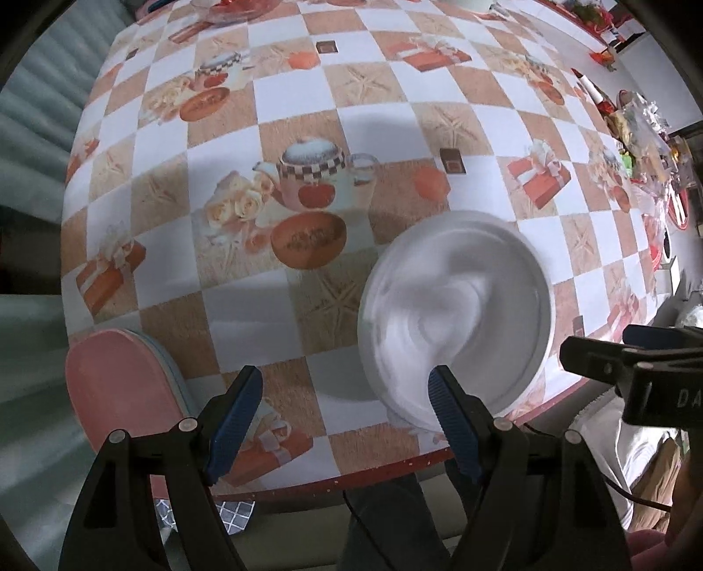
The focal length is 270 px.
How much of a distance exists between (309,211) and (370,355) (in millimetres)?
110

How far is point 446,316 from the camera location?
0.189m

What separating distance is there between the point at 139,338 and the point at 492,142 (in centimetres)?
32.7

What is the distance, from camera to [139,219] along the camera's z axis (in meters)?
0.176

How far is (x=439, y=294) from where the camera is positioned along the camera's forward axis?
0.189 meters

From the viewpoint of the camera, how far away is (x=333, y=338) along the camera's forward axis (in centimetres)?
18.6

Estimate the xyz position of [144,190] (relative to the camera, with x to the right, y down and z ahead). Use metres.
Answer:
(-0.178, -0.096, 0.176)

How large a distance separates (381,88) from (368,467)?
323mm

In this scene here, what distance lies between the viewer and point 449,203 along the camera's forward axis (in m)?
0.191

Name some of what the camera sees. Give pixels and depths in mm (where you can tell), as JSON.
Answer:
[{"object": "pink round stool seat", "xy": [118, 387]}, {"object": "white plate", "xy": [453, 325], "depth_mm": 190}, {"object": "checked tablecloth", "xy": [308, 109], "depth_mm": 184}]

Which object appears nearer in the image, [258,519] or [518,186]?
[518,186]

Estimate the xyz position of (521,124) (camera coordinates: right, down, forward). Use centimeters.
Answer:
(18.4, -18.4, 19.6)

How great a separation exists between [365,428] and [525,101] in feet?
1.239

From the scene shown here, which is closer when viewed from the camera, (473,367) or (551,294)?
(551,294)

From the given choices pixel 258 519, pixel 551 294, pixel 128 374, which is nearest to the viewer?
pixel 551 294

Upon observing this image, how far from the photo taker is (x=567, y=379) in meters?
0.198

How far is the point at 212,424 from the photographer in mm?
72

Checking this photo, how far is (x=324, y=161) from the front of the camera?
18.5cm
